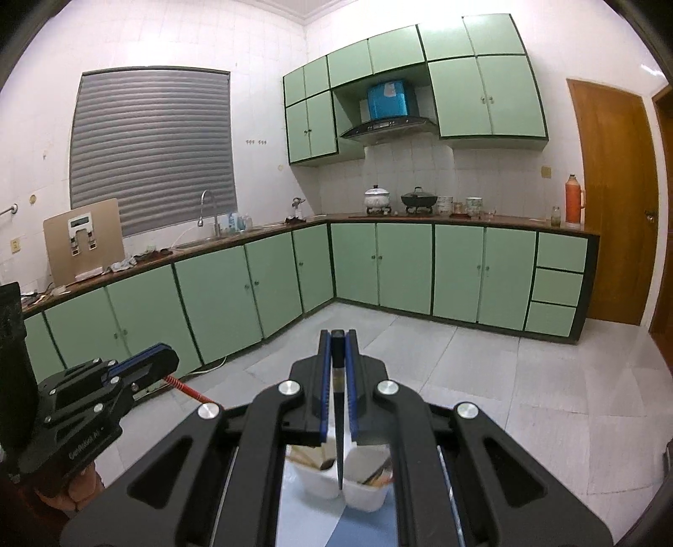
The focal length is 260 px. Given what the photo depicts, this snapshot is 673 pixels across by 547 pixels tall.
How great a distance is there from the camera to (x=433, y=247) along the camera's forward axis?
67.47 inches

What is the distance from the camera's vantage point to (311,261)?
2.127 meters

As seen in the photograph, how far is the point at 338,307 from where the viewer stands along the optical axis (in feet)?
7.618

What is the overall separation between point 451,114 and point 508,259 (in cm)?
104.9

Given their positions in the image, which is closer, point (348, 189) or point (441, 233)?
point (441, 233)

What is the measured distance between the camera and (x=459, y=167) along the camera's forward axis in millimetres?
1864

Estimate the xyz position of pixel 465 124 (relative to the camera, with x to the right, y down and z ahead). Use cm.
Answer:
(86.2, -101.4, 136.0)

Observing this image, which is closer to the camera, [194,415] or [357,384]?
[194,415]

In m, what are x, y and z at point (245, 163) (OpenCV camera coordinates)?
(-0.832, -1.010, 2.086)

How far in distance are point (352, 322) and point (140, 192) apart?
6.352 feet

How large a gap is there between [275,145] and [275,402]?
104.67 inches

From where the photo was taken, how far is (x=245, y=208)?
85.01 inches

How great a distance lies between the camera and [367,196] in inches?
83.90

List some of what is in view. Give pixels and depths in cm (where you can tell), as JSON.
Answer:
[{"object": "black chopstick", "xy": [339, 425]}, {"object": "holder", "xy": [366, 497]}, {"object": "white tiled floor", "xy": [484, 379], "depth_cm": 117.1}]

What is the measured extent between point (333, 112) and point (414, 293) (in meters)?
1.705

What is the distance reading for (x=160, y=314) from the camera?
3.940 feet

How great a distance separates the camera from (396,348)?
1.611 m

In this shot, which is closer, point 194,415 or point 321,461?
point 194,415
